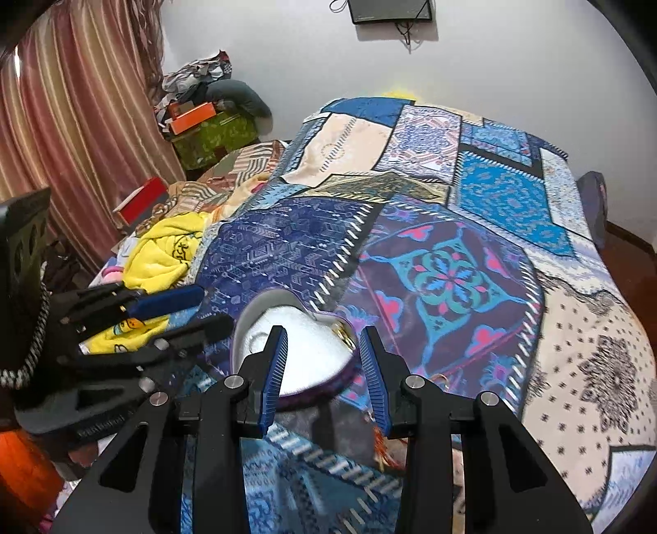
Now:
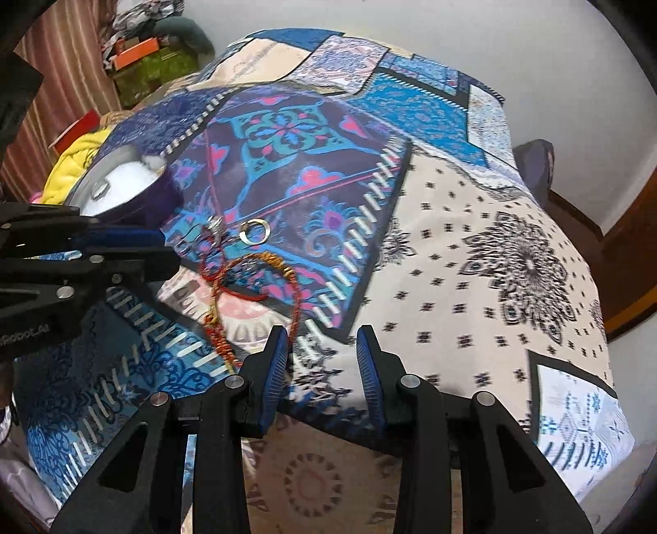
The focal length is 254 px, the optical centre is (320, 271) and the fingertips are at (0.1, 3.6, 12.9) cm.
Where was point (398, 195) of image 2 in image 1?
[539, 339]
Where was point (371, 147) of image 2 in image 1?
[519, 295]
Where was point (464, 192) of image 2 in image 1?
[576, 319]
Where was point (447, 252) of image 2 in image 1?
[570, 380]
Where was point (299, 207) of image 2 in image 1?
[475, 364]
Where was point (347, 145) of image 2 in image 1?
[503, 296]
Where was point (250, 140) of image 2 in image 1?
[423, 295]
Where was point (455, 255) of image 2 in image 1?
[574, 382]
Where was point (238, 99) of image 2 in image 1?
[383, 228]
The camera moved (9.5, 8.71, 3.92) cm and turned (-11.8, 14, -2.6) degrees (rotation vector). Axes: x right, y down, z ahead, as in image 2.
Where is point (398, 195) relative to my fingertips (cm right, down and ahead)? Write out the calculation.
Match in image 1: (539, 339)
Lens distortion: too large to triangulate
Estimated depth ≈ 17.3 cm
Right of the camera ≈ 5.7 cm
Down from the camera ≈ -5.5 cm
From the fingertips = (right, down, depth) - fingertips = (5.7, -5.5, 17.3) - (0.1, 3.6, 12.9) = (5.6, -9.1, 4.4) cm
Between the fingers? no
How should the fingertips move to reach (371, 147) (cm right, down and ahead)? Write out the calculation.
Match in image 1: (519, 295)
Lens distortion: too large to triangulate
Estimated depth ≈ 18.7 cm
Right of the camera ≈ 4.2 cm
Down from the camera ≈ -10.2 cm
From the fingertips = (right, down, depth) - fingertips = (4.2, -10.2, 18.7) - (0.1, 3.6, 12.9) = (4.1, -13.8, 5.8) cm
Between the fingers? no
